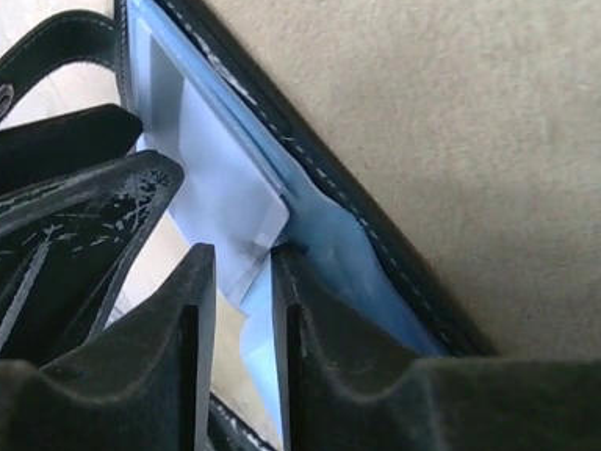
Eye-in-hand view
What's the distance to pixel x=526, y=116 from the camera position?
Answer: Approximately 3.0 inches.
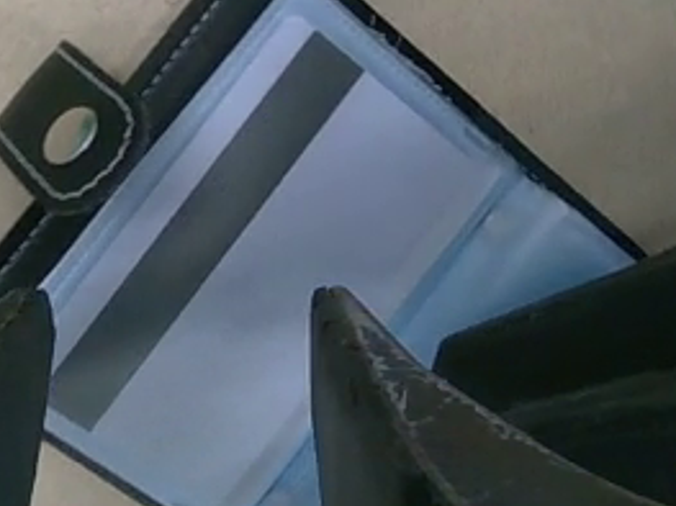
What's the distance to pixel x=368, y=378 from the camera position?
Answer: Approximately 4.2 inches.
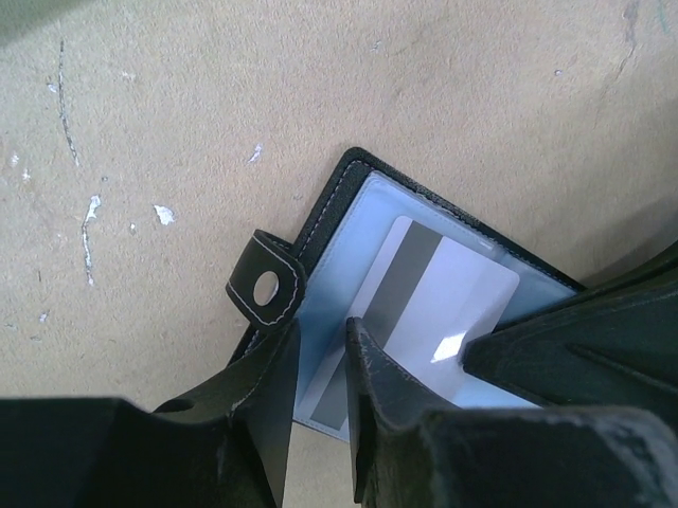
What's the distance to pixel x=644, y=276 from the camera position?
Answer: Approximately 5.6 inches.
